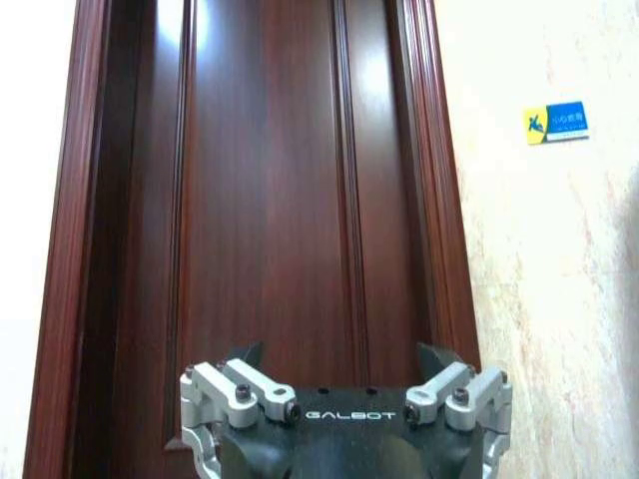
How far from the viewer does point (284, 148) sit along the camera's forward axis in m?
0.792

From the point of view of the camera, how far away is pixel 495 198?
2.088ft

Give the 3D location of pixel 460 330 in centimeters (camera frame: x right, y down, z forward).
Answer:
(23.6, 11.9, 57.8)

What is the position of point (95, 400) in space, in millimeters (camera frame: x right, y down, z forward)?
(-470, 242, 648)

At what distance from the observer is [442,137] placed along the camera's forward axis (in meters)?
0.651

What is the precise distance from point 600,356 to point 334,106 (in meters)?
0.652

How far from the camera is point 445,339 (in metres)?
0.584

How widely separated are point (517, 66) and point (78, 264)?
3.142 feet

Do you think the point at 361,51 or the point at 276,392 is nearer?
the point at 276,392

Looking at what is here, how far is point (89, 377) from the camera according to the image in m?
0.640

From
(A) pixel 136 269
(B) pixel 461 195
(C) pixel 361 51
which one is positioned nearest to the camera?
(B) pixel 461 195

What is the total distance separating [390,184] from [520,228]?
0.885ft

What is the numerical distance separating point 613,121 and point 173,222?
956 mm

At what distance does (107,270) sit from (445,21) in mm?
852

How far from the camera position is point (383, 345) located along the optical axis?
0.685 m

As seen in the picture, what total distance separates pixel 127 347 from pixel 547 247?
88.2cm

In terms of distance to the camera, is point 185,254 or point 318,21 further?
point 318,21

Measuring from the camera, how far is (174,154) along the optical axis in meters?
0.805

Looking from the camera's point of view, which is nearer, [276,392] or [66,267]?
[276,392]

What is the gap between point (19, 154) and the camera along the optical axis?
0.764 meters

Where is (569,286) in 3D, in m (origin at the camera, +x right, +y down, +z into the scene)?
(0.442, 0.063, 0.594)

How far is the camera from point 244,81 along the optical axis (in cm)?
83.4

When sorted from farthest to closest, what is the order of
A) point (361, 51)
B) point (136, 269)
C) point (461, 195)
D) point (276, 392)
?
point (361, 51) > point (136, 269) > point (461, 195) > point (276, 392)
